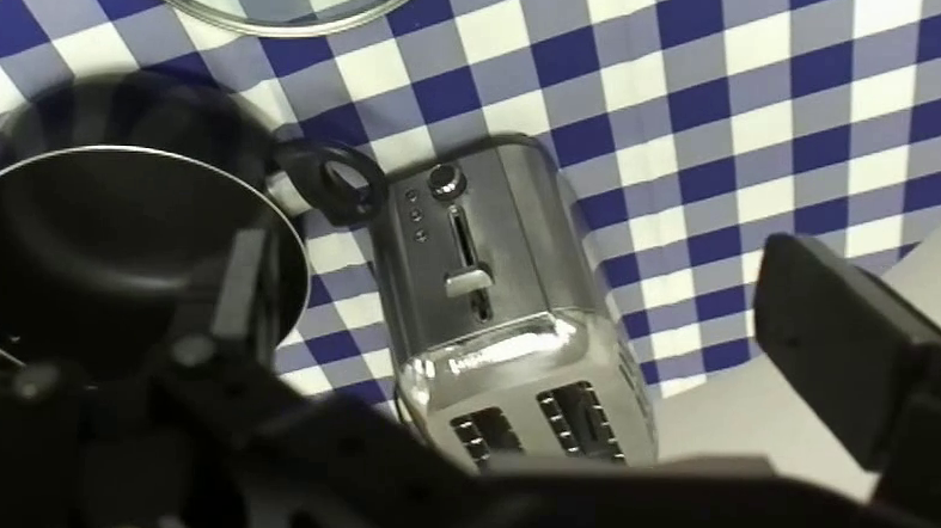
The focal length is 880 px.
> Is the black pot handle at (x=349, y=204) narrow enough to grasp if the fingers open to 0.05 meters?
no
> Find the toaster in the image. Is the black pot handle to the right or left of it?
left
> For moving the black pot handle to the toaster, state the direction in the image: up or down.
down
